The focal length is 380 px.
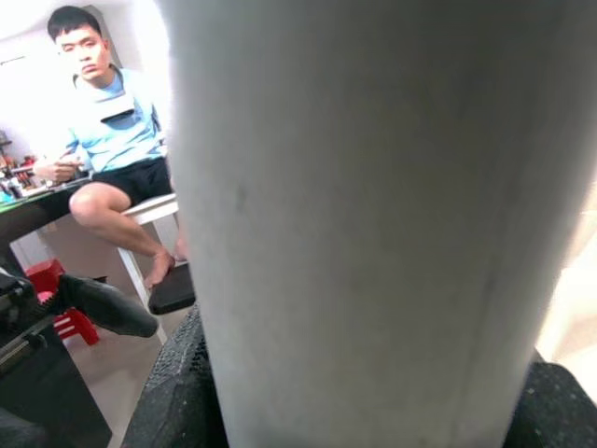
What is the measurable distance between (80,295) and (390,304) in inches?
8.30

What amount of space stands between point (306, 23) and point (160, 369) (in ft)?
0.19

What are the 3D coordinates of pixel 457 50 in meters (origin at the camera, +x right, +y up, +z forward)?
(0.017, 0.018, 0.041)

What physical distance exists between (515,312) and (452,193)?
0.079ft

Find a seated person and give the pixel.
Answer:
[112, 140]

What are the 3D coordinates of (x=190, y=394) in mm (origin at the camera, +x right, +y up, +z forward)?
(-18, -28, 61)

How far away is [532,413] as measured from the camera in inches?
2.42

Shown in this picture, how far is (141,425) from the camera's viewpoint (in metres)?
0.06

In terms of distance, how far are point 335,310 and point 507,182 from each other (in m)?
0.03

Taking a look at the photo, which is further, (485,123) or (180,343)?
(180,343)

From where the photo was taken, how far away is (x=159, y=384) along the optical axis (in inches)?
2.45

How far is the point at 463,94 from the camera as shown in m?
0.04

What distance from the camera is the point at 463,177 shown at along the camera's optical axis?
44mm

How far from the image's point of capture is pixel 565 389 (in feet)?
0.21

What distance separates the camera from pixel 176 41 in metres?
0.05

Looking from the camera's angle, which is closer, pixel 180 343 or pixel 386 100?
pixel 386 100

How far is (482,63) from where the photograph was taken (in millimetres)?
42
